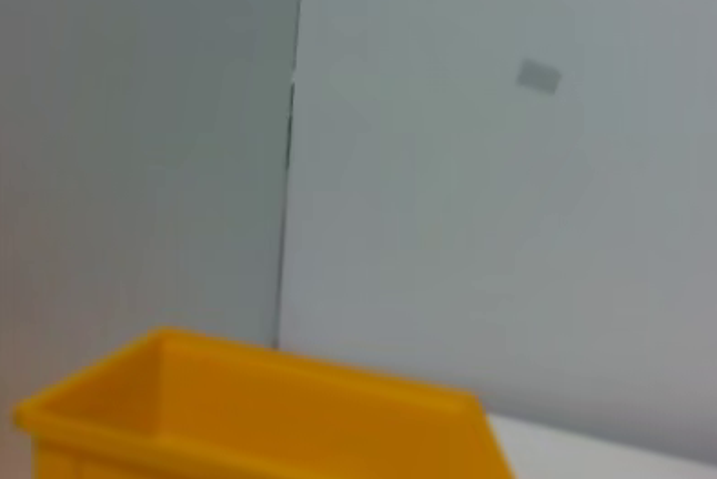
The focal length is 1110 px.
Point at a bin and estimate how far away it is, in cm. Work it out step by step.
Pixel: (415, 445)
Opposite edges: (31, 435), (492, 435)
Span in the image = 492 - 31 = 461 px
True span ≈ 22.4 cm
Distance from the camera = focal length * true span / span in the image = 1110 * 22.4 / 461 = 53.9 cm
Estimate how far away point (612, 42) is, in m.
0.811
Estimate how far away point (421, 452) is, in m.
0.565
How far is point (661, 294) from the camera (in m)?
0.813
